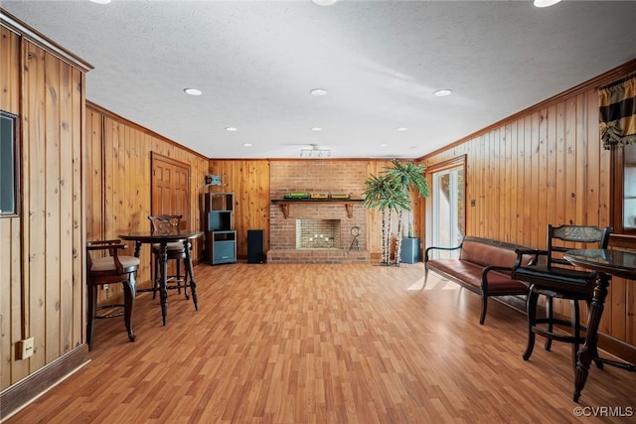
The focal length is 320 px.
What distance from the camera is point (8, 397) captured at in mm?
1832

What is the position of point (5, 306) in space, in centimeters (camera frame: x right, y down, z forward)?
(-180, 54, 185)

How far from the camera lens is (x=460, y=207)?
226 inches

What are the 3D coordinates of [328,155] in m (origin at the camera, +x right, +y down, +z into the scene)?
(0.22, -1.21, 6.81)

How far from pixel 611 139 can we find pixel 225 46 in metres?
3.08

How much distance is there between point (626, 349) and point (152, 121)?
5392 mm

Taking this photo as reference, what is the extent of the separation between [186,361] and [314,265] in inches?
168

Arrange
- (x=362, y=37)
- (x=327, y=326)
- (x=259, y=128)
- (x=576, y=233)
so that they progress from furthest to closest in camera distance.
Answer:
1. (x=259, y=128)
2. (x=327, y=326)
3. (x=576, y=233)
4. (x=362, y=37)

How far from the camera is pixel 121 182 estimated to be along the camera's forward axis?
13.5 feet

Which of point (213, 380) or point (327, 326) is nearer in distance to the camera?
point (213, 380)

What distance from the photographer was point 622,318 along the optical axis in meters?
2.60

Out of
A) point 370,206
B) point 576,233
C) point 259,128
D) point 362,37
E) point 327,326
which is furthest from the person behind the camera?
point 370,206

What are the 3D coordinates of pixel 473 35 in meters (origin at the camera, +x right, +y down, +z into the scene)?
(1.01, -1.15, 2.08)

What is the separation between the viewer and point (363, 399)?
1.98 m

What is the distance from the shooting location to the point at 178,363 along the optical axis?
96.2 inches

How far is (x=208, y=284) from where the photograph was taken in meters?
5.01

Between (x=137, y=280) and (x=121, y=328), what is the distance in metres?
1.27

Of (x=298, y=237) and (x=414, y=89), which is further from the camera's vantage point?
(x=298, y=237)

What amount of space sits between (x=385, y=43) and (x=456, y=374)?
2.37 metres

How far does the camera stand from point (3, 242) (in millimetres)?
1836

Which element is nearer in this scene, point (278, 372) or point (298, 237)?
point (278, 372)

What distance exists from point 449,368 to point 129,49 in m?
3.26

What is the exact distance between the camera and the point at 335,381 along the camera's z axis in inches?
85.7
